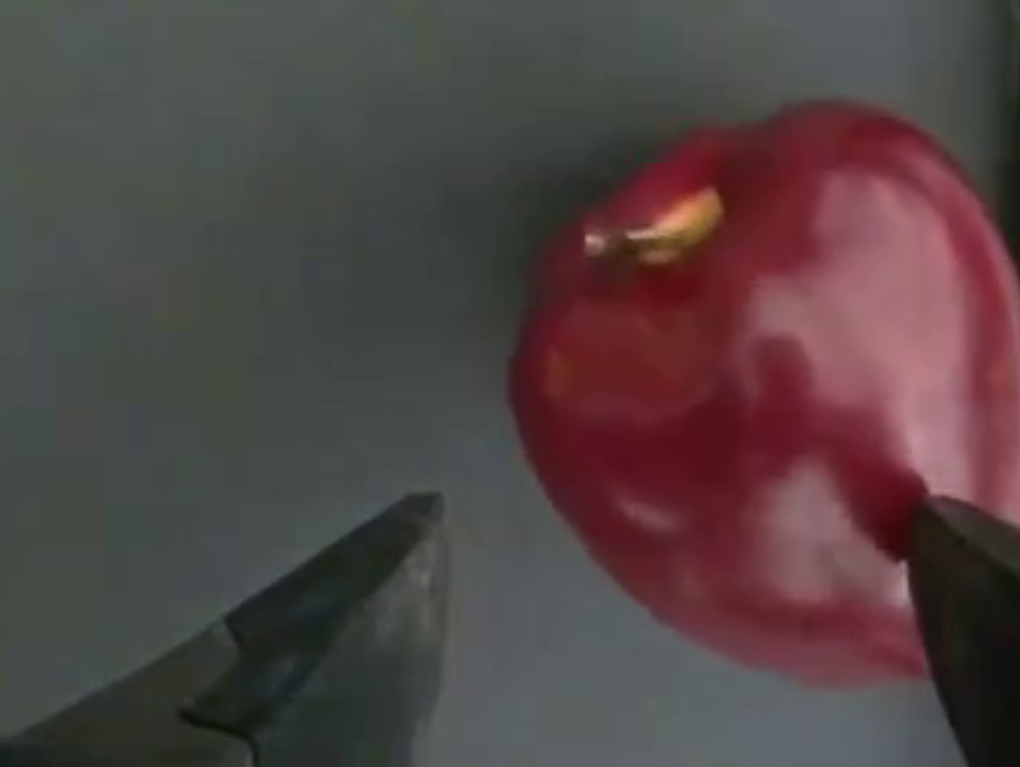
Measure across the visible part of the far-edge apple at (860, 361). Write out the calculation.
Physical size: about 6.3 cm
Opposite edges: (598, 563), (1005, 251)
Apparent size = sqrt((1005 - 598)^2 + (563 - 251)^2) = 513 px
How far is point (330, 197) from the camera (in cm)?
15.6
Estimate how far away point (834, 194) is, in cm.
11.0
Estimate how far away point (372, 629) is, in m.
0.077
